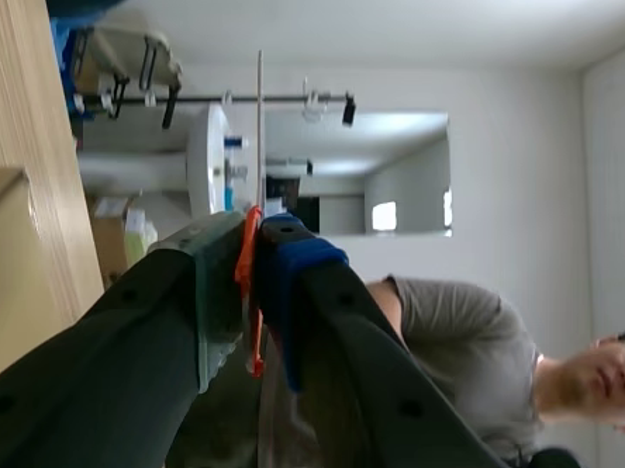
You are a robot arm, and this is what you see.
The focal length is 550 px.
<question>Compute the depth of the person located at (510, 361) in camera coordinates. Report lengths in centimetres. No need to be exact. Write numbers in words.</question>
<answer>one hundred centimetres</answer>
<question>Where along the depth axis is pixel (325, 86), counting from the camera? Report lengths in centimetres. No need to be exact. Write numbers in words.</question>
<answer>two hundred fifty centimetres</answer>
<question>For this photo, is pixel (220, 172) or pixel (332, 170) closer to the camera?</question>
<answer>pixel (220, 172)</answer>
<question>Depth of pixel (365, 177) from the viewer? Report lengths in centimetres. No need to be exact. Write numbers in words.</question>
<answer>three hundred six centimetres</answer>
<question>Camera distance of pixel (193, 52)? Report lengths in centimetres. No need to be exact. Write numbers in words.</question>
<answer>two hundred twenty-nine centimetres</answer>
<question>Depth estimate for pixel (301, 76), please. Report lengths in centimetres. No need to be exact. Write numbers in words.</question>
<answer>two hundred forty-nine centimetres</answer>
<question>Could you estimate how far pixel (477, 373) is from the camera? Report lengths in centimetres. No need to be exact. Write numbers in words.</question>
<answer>ninety-nine centimetres</answer>
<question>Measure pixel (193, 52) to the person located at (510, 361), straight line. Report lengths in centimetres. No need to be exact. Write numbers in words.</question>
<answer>one hundred eighty-four centimetres</answer>
